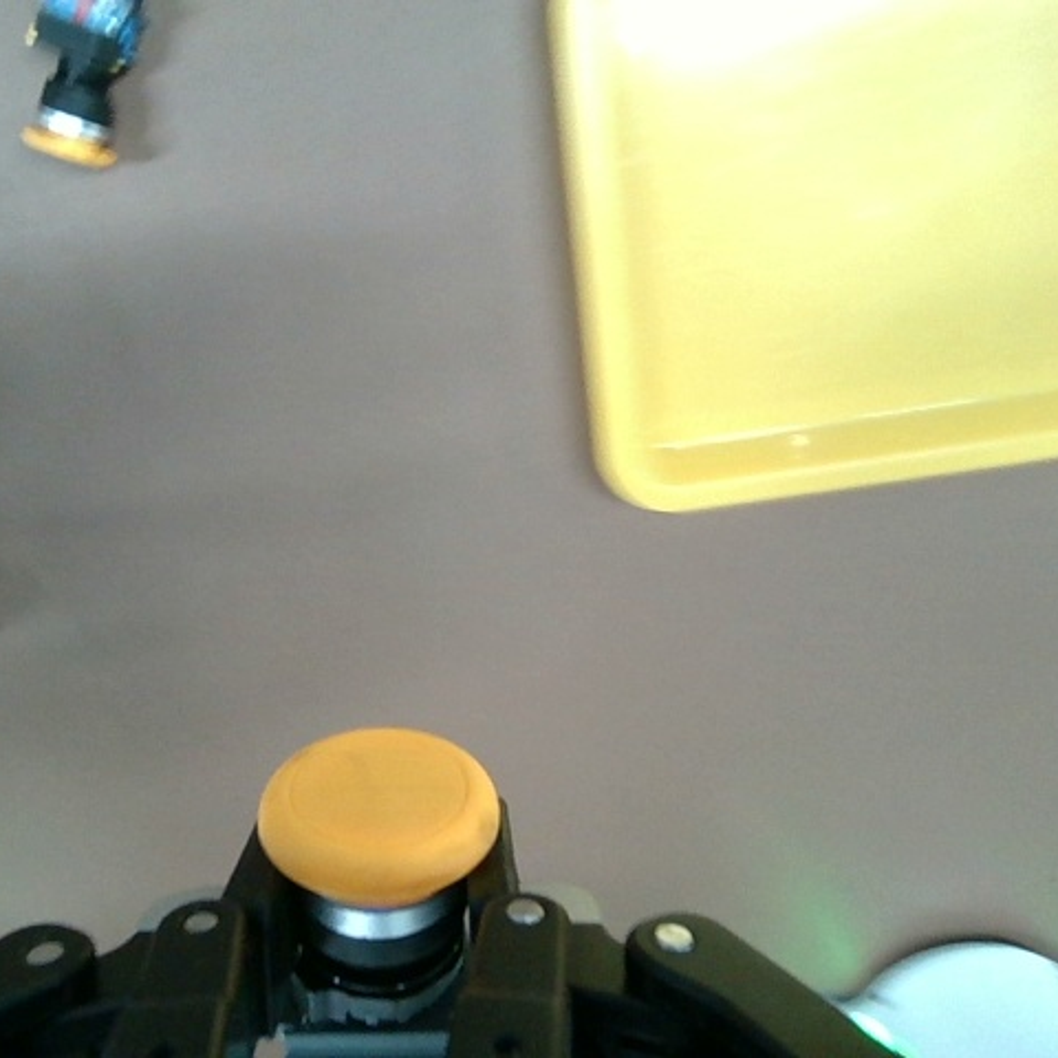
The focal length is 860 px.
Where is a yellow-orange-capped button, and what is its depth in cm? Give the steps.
Position in the image: (378, 816)
Endpoints: (258, 817), (499, 817)
Size in pixels = 499 − 258 = 241 px
Actual size ≈ 3.8 cm
Distance from the camera = focal length × actual size / size in pixels = 860 × 3.8 / 241 = 13.6 cm
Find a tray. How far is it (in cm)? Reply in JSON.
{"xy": [858, 210], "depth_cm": 39.2}
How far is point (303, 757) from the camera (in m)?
0.142
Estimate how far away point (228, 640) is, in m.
0.505
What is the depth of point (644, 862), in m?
0.570
